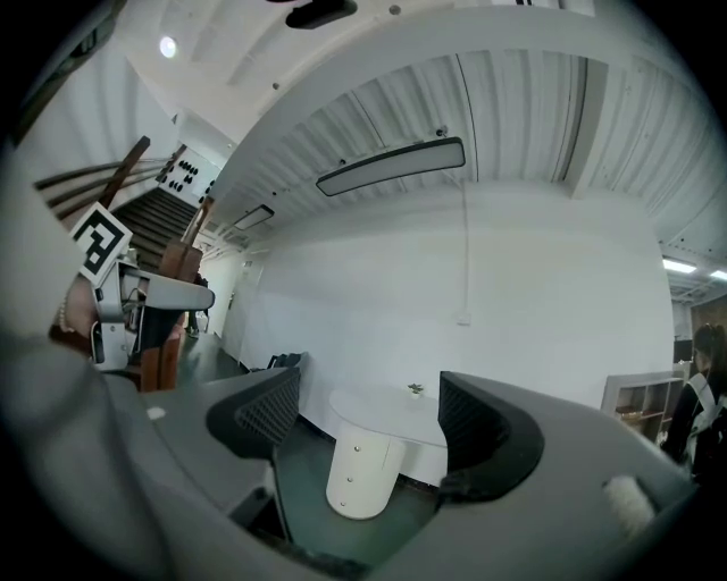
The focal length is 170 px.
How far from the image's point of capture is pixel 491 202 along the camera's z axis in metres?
1.17

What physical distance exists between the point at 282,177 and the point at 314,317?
64.97 inches

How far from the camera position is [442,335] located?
110.0cm

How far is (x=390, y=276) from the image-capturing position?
56.48 inches

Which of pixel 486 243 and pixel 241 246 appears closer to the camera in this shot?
pixel 486 243

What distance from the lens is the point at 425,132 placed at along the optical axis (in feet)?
3.16

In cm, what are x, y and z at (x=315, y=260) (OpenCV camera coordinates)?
(-64.2, -31.3, 197.6)

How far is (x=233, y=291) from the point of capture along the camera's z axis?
3.04 meters

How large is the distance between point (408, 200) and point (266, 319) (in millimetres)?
2294

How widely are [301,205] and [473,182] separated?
210.2 cm

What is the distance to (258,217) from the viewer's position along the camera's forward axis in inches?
79.22

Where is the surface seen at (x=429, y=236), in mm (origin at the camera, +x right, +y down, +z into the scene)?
(511, -421, 1362)

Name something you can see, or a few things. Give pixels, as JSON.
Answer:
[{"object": "pedestal", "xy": [361, 476]}]

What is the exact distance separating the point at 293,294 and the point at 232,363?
1844mm

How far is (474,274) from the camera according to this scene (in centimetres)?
111.2

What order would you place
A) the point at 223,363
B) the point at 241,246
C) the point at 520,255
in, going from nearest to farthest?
the point at 520,255
the point at 223,363
the point at 241,246

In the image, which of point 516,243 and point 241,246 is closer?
point 516,243

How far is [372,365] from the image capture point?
1266 millimetres
